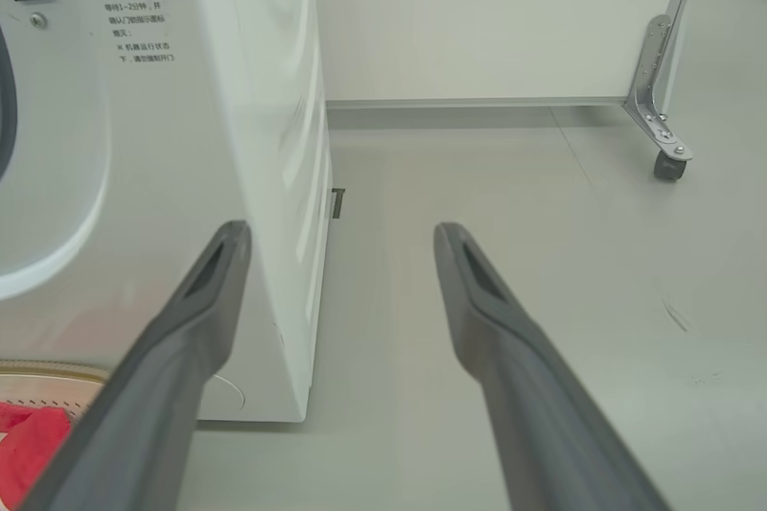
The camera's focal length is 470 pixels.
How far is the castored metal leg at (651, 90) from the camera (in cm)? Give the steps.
Actual span ≈ 24.4 cm
Opposite edges: (644, 38), (665, 179)
Apparent span = √((665 − 644)² + (179 − 38)²) = 143 px
Distance = focal length × actual span / apparent span = 470 × 24.4 / 143 = 80.2 cm
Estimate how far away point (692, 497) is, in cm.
41.1
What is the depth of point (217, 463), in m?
0.471
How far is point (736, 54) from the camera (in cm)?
109.9
